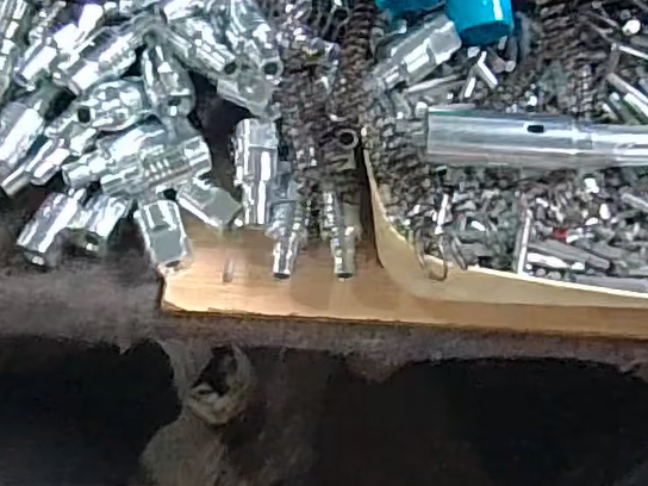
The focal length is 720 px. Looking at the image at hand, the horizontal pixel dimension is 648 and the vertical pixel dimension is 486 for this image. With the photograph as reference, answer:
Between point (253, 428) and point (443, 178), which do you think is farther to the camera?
point (253, 428)

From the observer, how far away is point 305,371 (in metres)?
0.944

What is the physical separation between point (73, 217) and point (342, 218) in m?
0.133

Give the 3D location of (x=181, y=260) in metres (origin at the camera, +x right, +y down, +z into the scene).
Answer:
(-0.068, 0.007, 0.344)

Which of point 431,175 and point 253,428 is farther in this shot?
point 253,428

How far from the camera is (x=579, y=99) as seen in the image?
0.332 m

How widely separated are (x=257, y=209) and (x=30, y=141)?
0.118 m

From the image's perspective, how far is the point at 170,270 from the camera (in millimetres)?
350

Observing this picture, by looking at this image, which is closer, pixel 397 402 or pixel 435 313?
pixel 435 313

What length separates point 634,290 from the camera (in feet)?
1.001

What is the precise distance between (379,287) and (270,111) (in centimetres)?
10.1

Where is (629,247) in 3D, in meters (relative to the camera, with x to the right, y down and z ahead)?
(0.131, 0.001, 0.312)

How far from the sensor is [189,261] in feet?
1.143

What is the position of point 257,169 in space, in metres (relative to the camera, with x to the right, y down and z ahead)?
(-0.032, -0.036, 0.347)

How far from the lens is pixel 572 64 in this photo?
33.8 centimetres

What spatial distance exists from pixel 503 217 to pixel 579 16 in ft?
0.362

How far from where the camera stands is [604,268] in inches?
12.21

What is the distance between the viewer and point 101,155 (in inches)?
14.02

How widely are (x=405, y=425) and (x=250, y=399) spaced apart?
19.7cm

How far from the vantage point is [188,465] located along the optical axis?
907mm
